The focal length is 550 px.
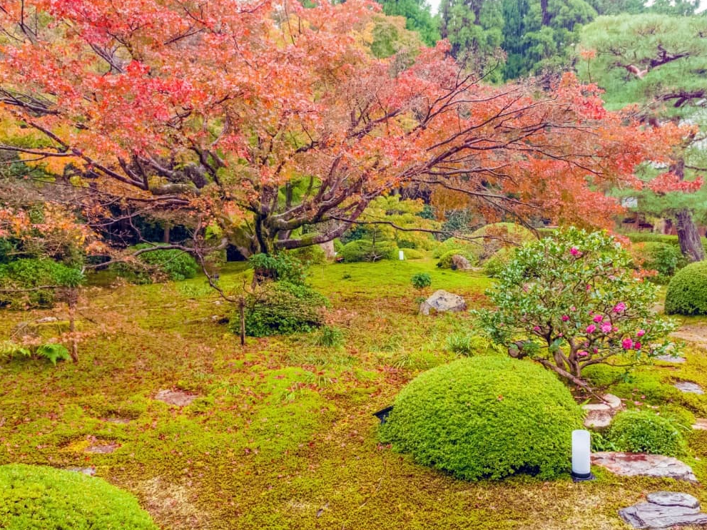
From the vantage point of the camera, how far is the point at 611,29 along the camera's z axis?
11327mm

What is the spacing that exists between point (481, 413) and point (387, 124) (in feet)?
17.8

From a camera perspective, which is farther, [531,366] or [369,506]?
[531,366]

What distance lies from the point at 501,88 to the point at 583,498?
6458 millimetres

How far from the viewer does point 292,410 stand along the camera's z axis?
477 cm

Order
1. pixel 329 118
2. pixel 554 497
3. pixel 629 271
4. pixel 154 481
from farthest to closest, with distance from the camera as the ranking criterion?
pixel 329 118 → pixel 629 271 → pixel 154 481 → pixel 554 497

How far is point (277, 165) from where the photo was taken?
23.7 ft

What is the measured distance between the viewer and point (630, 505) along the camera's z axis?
304cm

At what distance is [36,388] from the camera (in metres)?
5.63

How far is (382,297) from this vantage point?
33.1 ft

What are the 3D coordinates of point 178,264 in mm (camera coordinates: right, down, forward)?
(-3722, -8, 12304)

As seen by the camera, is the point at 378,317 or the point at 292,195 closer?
the point at 378,317

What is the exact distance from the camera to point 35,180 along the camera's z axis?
978cm

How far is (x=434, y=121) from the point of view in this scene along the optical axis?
814cm

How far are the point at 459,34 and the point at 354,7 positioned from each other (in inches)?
656

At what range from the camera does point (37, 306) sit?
9.01m

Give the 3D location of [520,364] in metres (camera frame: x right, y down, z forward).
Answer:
(1.28, 0.77, 4.12)

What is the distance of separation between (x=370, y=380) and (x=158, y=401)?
1993 millimetres

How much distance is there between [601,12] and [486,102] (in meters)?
22.2

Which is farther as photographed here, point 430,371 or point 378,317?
point 378,317

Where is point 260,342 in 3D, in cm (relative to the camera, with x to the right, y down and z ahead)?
(-115, 98, 709)

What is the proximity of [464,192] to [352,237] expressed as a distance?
332 inches

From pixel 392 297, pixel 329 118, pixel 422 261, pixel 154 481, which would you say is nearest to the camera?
pixel 154 481
